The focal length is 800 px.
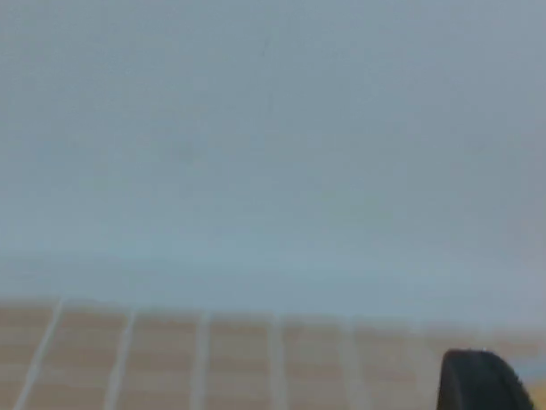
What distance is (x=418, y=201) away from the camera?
1.789ft

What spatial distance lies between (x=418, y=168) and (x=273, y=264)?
0.389ft

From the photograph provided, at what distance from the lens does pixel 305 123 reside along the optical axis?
516 mm

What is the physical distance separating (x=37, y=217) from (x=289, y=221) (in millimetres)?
168

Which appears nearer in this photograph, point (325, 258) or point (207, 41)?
point (207, 41)

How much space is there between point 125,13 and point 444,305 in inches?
11.44

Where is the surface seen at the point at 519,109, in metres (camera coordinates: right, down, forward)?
(0.157, -0.061, 0.519)

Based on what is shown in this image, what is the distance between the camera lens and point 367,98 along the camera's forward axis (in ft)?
1.679

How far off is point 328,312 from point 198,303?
8.7cm

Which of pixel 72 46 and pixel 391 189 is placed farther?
pixel 391 189

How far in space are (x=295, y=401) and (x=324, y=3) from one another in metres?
0.234

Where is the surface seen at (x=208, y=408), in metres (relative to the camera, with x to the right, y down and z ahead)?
(-0.035, 0.110, 0.434)

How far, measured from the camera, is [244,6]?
1.581ft

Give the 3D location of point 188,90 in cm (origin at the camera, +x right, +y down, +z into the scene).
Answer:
(-5.3, -7.2, 50.3)

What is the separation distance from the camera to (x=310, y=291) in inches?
21.98

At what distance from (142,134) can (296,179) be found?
0.345ft

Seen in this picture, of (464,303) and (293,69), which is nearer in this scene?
(293,69)

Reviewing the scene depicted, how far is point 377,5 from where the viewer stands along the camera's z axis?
0.485 metres

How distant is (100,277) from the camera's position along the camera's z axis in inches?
21.45

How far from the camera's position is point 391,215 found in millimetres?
548

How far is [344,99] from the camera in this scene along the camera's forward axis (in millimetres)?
511
